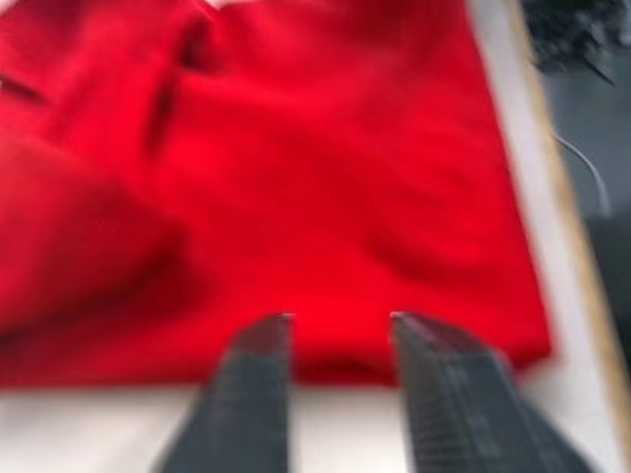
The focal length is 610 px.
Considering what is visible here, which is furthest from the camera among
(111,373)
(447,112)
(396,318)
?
(447,112)

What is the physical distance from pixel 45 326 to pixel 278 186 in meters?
0.084

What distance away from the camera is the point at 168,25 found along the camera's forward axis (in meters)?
0.248

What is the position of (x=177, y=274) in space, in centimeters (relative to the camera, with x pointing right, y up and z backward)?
(-4.0, -1.1, -17.1)

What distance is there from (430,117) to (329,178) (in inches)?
1.92

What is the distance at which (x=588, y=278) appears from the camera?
0.576 feet

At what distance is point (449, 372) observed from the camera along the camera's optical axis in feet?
0.235

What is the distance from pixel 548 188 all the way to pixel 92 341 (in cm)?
14.7

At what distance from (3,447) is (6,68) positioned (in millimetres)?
159

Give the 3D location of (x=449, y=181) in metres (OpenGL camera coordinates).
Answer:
(0.042, 0.017, -0.198)

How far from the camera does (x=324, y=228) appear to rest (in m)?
0.186

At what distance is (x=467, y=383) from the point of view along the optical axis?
2.75 inches

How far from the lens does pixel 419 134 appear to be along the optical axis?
0.215m

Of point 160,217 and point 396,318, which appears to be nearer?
point 396,318

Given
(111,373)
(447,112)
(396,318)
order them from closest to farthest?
(396,318)
(111,373)
(447,112)

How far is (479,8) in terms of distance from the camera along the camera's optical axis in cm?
27.7

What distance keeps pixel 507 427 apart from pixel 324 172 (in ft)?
0.473

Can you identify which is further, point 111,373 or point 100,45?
point 100,45

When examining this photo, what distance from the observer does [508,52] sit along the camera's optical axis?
253mm

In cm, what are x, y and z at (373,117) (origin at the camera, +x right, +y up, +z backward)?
(2.1, 4.3, -22.4)

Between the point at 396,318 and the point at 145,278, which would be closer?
the point at 396,318

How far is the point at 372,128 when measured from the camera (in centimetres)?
21.9

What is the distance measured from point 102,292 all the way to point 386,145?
0.109 metres
